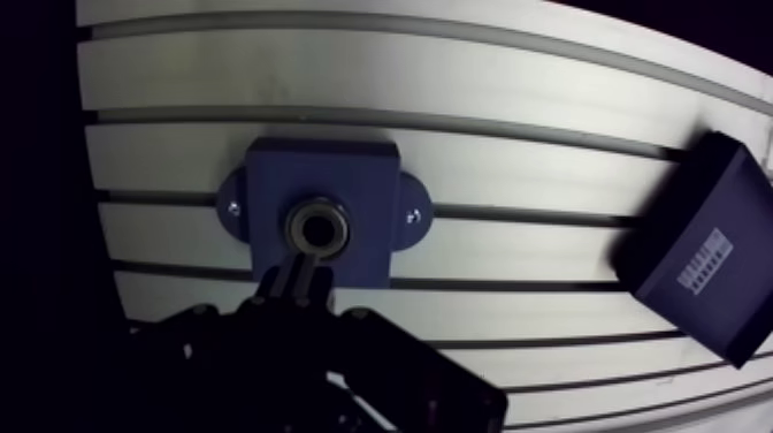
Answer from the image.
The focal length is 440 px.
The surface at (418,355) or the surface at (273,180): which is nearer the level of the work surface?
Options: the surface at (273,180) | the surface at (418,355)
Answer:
the surface at (273,180)
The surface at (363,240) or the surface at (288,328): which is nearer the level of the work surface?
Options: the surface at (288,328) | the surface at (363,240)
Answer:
the surface at (363,240)
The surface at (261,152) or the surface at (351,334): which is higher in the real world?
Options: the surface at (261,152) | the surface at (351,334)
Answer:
the surface at (351,334)
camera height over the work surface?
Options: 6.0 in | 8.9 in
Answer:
8.9 in
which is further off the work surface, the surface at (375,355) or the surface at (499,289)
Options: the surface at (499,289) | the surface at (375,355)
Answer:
the surface at (375,355)
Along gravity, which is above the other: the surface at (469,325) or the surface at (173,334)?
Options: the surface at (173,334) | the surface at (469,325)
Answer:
the surface at (173,334)
